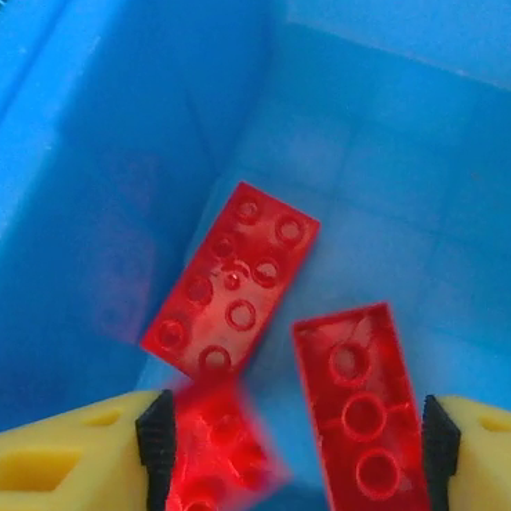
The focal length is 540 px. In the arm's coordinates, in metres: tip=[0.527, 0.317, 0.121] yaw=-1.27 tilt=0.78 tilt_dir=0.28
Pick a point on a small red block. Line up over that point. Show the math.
Small red block: at (213, 318)
Going straight down, the gripper lands at: (291, 411)
Offset right in the picture ≈ -0.026 m
Offset up in the picture ≈ 0.029 m
Picture right, in the arm's axes = (cos(yaw), sin(yaw)) = (cos(-1.27), sin(-1.27)) = (0.296, -0.955)
Picture up, in the arm's axes = (-sin(yaw), cos(yaw)) = (0.955, 0.296)
Move = offset right · picture right + offset up · picture up = -0.026 · (0.296, -0.955) + 0.029 · (0.955, 0.296) = (0.020, 0.033) m
Goal = tip + move = (0.527, 0.317) + (0.020, 0.033) = (0.547, 0.350) m
Length of the move = √(0.020² + 0.033²) = 0.039 m
Lined up before the move (within 0.02 m)? 0.039 ≥ 0.02, so no
